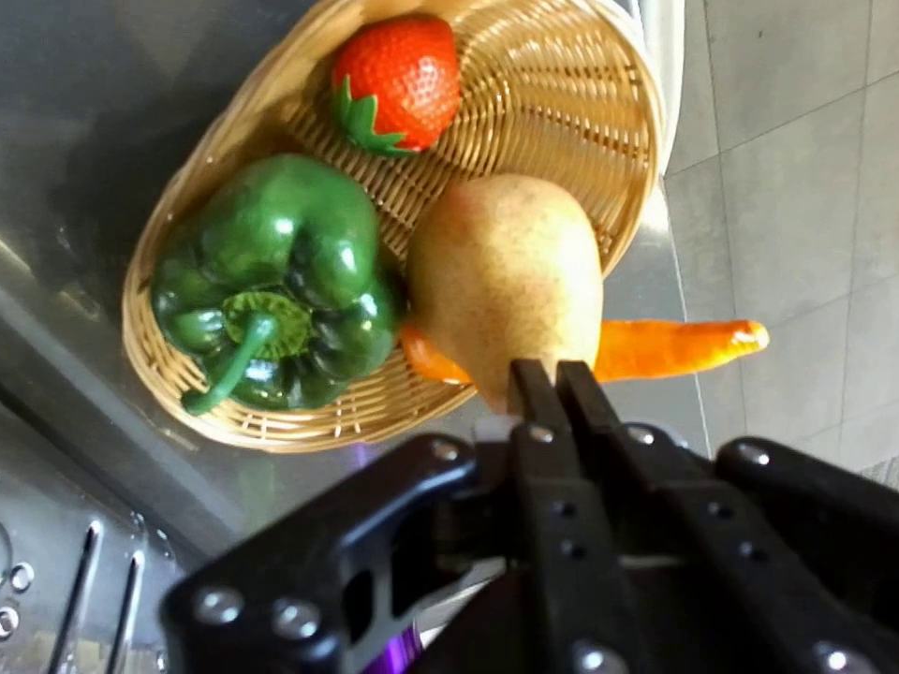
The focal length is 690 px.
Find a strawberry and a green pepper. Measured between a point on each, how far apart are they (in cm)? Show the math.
Strawberry: at (402, 79), depth ≈ 22.0 cm
Green pepper: at (281, 271), depth ≈ 21.2 cm
Offset in the image plane ≈ 7.3 cm
Depth offset = 22.0 - 21.2 = 0.8 cm
Total distance = sqrt(offset in the image plane^2 + depth offset^2) = sqrt(7.3^2 + 0.8^2) = 7.3 cm
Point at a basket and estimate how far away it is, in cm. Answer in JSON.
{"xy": [570, 84], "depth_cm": 25.0}
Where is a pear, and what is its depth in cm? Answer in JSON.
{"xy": [508, 263], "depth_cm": 18.9}
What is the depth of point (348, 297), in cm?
21.6
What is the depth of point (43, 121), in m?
0.25
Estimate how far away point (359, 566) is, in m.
0.10
